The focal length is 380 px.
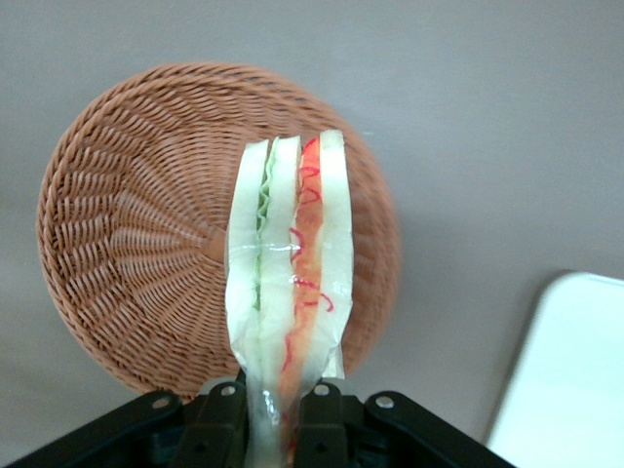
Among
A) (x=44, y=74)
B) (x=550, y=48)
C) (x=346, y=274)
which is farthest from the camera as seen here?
(x=44, y=74)

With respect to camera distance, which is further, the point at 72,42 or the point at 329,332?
the point at 72,42

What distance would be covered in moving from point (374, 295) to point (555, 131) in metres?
0.207

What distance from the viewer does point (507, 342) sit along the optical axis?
0.361 metres

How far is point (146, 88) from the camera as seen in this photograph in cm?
27.2

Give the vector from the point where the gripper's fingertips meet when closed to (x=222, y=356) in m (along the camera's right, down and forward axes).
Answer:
(-0.076, 0.060, 0.199)

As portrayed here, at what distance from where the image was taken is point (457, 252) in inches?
13.56

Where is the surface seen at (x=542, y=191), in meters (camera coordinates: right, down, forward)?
(0.199, -0.042, 0.328)

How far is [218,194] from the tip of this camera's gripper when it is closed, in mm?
206

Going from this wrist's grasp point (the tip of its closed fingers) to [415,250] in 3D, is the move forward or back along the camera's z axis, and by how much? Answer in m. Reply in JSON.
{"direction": "forward", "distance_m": 0.182}

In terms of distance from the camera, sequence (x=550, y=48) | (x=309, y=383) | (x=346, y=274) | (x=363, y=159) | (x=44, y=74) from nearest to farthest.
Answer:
(x=309, y=383), (x=346, y=274), (x=363, y=159), (x=550, y=48), (x=44, y=74)

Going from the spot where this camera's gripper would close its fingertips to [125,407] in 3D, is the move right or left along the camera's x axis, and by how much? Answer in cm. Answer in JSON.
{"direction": "left", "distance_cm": 4.2}

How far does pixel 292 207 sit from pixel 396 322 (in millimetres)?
242

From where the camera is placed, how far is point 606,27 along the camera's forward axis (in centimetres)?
29.8

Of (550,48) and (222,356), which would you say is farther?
(222,356)

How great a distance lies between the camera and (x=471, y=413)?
380 millimetres

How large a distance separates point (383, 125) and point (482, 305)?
0.190 m

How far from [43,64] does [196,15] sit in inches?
5.63

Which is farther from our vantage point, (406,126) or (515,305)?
(515,305)

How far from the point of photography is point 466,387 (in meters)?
0.374

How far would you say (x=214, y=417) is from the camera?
0.101 meters

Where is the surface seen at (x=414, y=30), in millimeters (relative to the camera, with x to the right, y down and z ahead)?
(82, -170, 306)

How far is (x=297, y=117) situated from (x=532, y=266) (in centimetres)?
24.9

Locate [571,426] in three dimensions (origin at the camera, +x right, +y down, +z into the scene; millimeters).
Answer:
(255, 186, 373)

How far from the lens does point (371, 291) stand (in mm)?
304

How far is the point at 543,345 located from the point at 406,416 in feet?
1.055

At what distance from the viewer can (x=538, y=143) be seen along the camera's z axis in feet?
1.049
